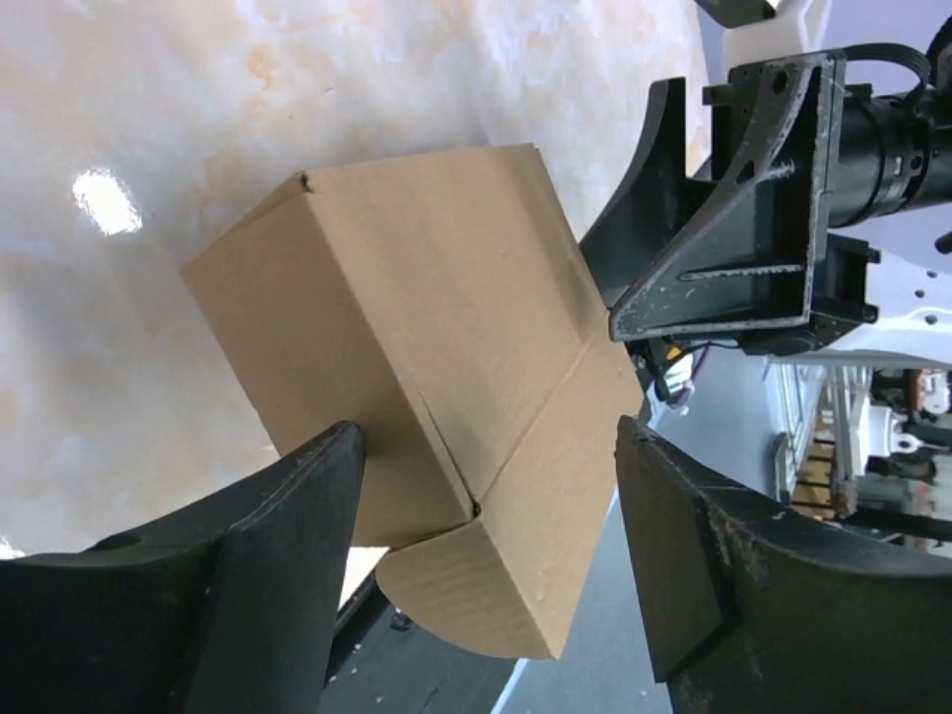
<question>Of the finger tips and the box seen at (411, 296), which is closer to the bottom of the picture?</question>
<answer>the finger tips</answer>
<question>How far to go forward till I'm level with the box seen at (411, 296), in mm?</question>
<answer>30</answer>
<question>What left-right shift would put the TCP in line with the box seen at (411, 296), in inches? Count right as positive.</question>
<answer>-0.8</answer>
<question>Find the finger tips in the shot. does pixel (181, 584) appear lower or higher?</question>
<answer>lower</answer>
